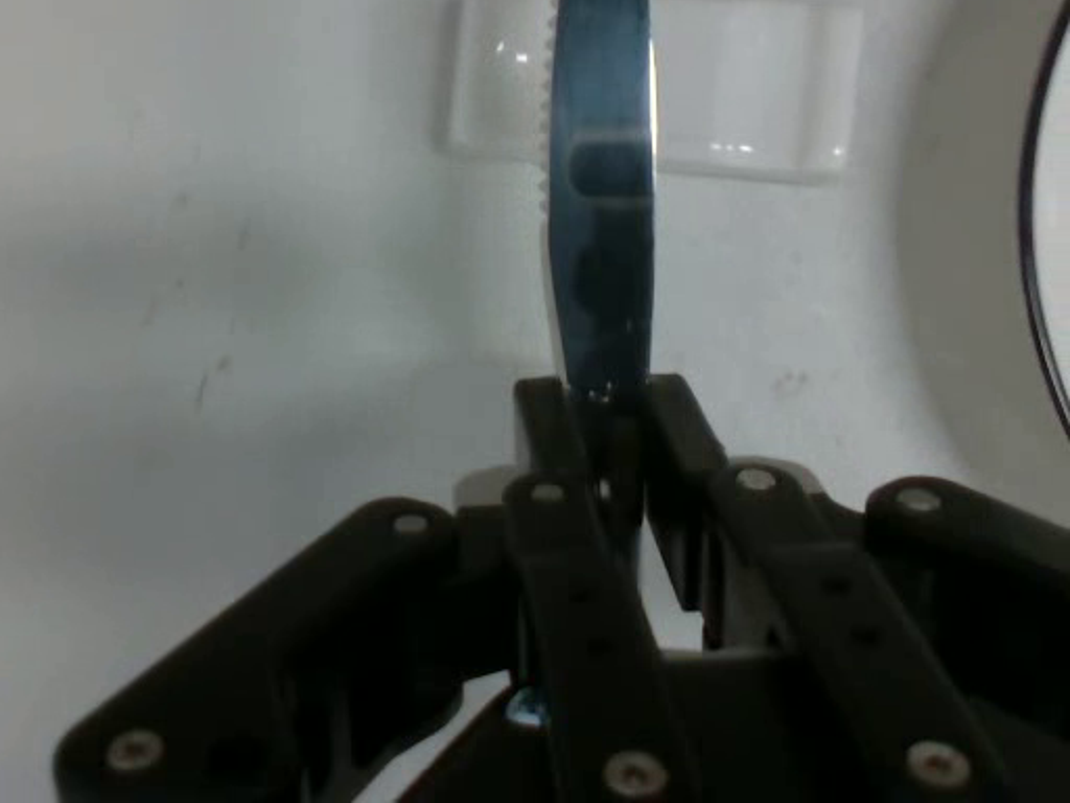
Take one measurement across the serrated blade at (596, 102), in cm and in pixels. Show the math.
Actual size ≈ 1.4 cm
Endpoints: (550, 102), (653, 102)
Size in pixels = 653 − 550 = 103 px
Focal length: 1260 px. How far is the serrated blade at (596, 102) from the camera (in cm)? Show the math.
Depth = focal length × actual size / size in pixels = 1260 × 1.4 / 103 = 17.1 cm
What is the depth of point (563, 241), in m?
0.186
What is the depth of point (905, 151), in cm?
24.4
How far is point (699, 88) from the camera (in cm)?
23.3
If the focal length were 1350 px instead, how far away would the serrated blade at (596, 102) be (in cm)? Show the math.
Depth = focal length × actual size / size in pixels = 1350 × 1.4 / 103 = 18.3 cm
